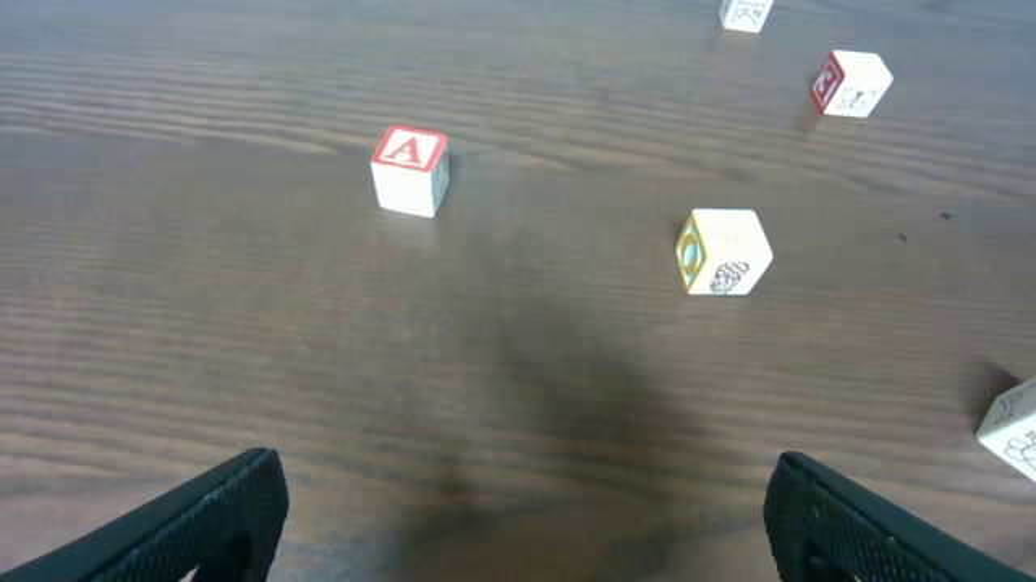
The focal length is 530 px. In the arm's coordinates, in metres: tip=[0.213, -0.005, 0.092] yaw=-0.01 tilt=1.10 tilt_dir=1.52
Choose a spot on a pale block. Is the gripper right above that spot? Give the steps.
Pale block: at (724, 256)
Going straight down, the gripper lands at: (496, 571)
Gap right in the image ≈ 0.095 m
Gap up in the image ≈ 0.120 m
Image right, in the arm's axes = (cos(yaw), sin(yaw)) = (cos(-0.01), sin(-0.01)) = (1.000, -0.010)
Image up, in the arm's axes = (-sin(yaw), cos(yaw)) = (0.010, 1.000)
Move = gap right × image right + gap up × image up = 0.095 × (1.000, -0.010) + 0.120 × (0.010, 1.000) = (0.096, 0.119) m
Target = tip + move = (0.213, -0.005) + (0.096, 0.119) = (0.309, 0.114) m
Distance to move = √(0.096² + 0.119²) = 0.153 m
Lined up (within 0.02 m)? 0.153 ≥ 0.02, so no
